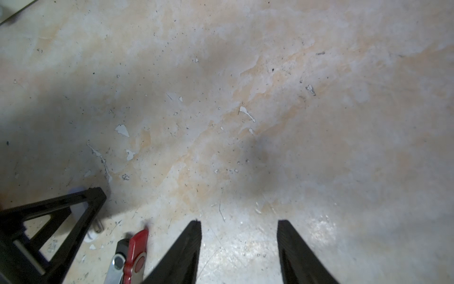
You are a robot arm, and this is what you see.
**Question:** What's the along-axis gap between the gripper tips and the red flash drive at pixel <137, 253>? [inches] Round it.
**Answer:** Roughly 1 inch ahead of the tips.

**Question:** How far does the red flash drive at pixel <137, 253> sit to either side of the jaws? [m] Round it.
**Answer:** 0.09 meters to the left.

